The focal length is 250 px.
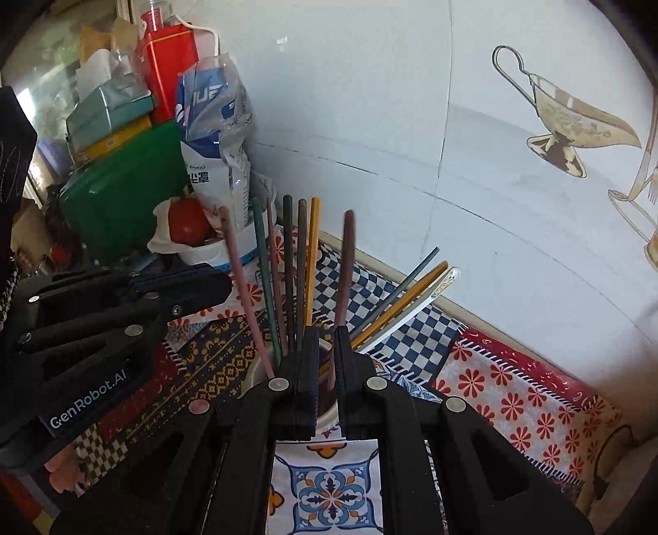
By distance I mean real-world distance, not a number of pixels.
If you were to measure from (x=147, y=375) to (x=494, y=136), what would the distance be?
0.26m

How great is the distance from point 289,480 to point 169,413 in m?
0.18

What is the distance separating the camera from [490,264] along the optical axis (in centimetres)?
22.3

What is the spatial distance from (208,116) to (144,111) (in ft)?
0.86

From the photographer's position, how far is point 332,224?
37.3 cm

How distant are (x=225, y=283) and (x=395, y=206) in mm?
211

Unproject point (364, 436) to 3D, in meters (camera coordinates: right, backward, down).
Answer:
(0.014, -0.067, 0.052)

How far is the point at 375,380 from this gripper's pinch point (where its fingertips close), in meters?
0.05

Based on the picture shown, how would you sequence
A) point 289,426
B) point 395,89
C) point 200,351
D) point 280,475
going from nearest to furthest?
1. point 289,426
2. point 395,89
3. point 280,475
4. point 200,351

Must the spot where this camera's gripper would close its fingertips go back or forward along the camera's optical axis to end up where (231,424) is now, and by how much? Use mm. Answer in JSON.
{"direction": "back", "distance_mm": 66}

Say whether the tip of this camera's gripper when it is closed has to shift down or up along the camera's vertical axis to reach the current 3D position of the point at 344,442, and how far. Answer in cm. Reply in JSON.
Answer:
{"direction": "down", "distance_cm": 15.4}

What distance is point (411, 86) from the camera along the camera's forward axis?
16.5 centimetres

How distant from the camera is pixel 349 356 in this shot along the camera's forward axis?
0.10m

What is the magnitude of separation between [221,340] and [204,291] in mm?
251

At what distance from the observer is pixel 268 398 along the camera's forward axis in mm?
71

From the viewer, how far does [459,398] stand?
2.60 inches

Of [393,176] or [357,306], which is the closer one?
[393,176]

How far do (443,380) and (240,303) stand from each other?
305 millimetres

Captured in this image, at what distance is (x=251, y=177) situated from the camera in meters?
0.37

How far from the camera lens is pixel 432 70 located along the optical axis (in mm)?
142

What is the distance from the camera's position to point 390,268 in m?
0.34

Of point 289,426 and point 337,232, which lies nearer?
point 289,426

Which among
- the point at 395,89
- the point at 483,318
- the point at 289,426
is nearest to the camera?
the point at 289,426

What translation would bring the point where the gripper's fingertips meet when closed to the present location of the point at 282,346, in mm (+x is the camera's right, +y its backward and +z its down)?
(-36, -88, 30)

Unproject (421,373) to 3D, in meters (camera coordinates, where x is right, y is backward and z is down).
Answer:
(0.124, -0.279, 0.126)

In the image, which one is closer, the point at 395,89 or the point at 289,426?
the point at 289,426

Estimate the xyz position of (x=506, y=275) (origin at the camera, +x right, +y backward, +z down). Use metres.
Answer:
(0.191, -0.213, 0.004)
